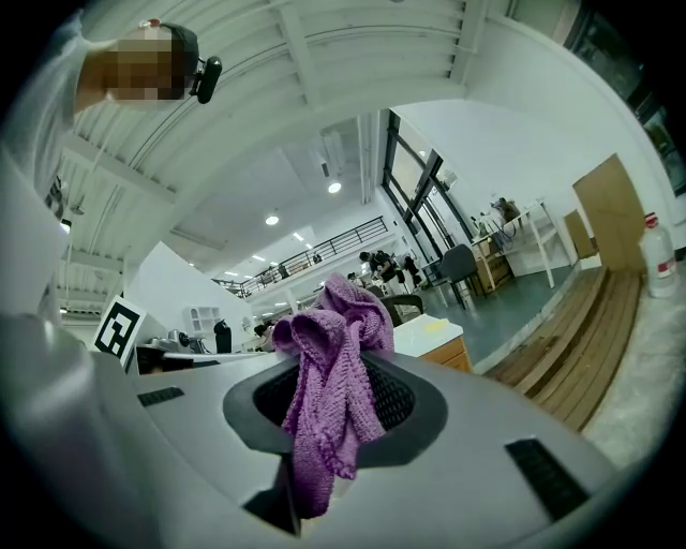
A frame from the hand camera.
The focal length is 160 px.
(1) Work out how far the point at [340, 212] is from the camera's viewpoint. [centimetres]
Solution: 688.8
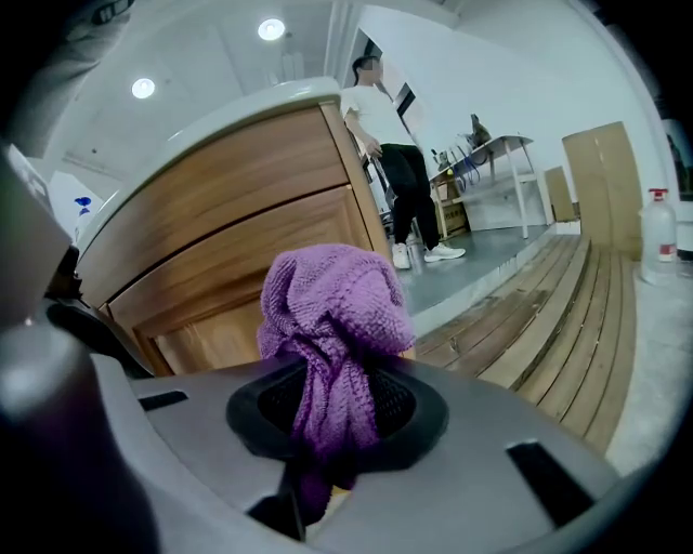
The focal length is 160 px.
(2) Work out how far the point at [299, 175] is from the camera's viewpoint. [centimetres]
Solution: 9.7
